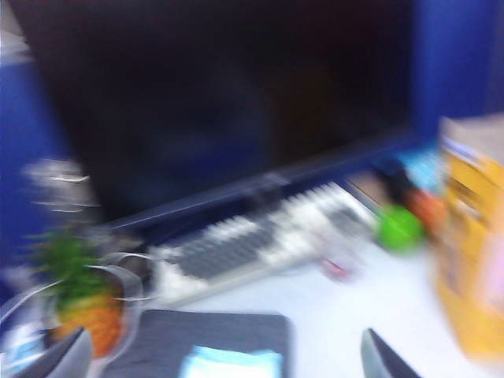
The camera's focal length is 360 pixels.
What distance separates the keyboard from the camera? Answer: Seen from the camera, the keyboard lies at a depth of 70.5 cm.
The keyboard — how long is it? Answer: The maximum extent of the keyboard is roughly 45.4 cm.
